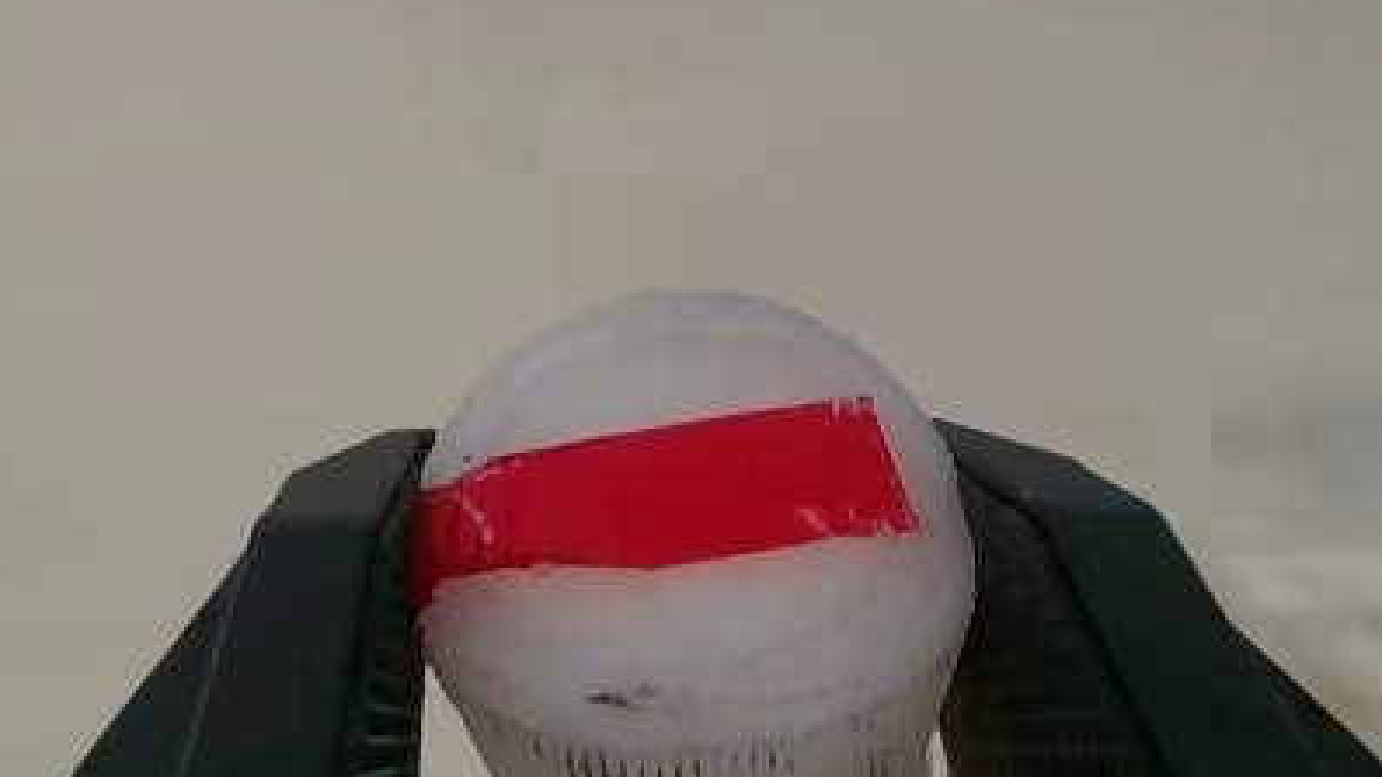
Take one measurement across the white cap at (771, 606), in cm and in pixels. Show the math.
Actual span ≈ 3.2 cm
Endpoints: (419, 606), (972, 606)
Span in the image = 972 − 419 = 553 px
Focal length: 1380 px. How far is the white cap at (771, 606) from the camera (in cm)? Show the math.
Depth = focal length × actual span ÷ span in the image = 1380 × 3.2 ÷ 553 = 8.0 cm
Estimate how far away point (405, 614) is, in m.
0.080
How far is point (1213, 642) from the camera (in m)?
0.068
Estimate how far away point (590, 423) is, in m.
0.083
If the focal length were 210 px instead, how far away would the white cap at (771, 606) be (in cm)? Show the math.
Depth = focal length × actual span ÷ span in the image = 210 × 3.2 ÷ 553 = 1.2 cm
